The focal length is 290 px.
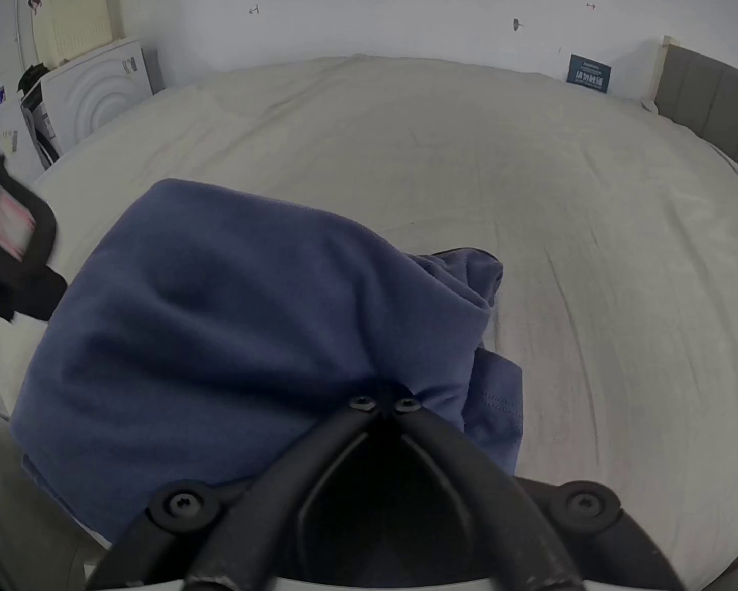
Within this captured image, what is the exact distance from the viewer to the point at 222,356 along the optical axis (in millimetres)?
97

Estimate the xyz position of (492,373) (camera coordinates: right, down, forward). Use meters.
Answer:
(0.052, 0.034, 0.114)

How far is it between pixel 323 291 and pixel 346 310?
0.43 inches

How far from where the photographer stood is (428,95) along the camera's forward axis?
1.208ft

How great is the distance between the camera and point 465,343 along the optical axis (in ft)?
0.34

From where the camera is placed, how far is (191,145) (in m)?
0.30

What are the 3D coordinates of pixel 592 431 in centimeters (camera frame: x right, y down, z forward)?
(10.0, 6.6, 9.7)

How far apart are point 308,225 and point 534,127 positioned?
357mm

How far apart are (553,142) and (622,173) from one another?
0.304ft

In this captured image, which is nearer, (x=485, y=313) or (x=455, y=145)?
(x=485, y=313)

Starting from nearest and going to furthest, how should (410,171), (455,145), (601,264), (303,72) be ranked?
(601,264) < (410,171) < (455,145) < (303,72)

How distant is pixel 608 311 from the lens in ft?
0.44

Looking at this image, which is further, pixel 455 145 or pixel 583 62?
pixel 583 62

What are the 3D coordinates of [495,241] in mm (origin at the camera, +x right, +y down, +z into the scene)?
(82, -34, 174)

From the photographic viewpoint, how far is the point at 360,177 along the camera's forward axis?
0.22 meters

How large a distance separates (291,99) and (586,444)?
52.2 cm

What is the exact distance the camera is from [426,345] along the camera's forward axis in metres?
0.10

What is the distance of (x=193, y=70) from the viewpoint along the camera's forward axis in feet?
2.99

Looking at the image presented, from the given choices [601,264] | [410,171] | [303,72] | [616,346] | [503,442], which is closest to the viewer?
[503,442]

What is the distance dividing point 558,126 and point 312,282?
41.7 cm

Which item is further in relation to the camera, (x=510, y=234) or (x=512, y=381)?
(x=510, y=234)

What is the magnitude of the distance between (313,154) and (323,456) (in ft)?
0.84

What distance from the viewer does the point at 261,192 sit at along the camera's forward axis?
0.710 ft
